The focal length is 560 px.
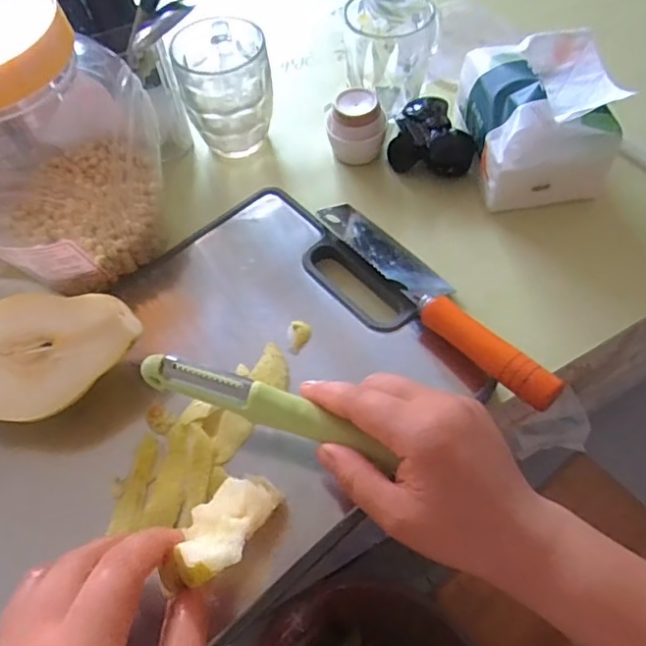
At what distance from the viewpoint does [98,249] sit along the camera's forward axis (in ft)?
1.310

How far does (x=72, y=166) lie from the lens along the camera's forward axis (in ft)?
1.431

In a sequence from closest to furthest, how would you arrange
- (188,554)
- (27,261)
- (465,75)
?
(188,554), (27,261), (465,75)

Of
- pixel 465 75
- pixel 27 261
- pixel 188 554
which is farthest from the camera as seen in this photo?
pixel 465 75

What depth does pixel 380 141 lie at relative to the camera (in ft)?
1.586

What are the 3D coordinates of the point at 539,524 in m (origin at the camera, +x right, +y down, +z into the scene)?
(0.106, 0.099, 0.273)

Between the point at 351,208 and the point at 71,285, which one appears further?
the point at 351,208

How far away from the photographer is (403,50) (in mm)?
519

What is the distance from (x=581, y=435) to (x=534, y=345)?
368 millimetres

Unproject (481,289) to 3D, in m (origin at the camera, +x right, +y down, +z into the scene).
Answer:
(0.119, -0.025, 0.418)

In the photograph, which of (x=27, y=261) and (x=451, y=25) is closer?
(x=27, y=261)

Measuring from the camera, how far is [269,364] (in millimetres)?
370

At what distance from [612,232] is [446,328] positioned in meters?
0.175

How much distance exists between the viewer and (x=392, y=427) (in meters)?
0.276

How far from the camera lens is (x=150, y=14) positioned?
433 mm

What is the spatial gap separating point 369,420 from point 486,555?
0.277ft

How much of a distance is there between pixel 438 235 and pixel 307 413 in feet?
0.666

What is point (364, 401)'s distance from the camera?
289 millimetres

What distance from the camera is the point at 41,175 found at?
1.443ft

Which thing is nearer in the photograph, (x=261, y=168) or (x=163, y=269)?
(x=163, y=269)

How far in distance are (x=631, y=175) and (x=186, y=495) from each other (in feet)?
1.380

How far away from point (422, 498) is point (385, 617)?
17.88 inches

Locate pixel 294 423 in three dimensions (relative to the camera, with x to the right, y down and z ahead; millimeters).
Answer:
(-16, 56, 311)
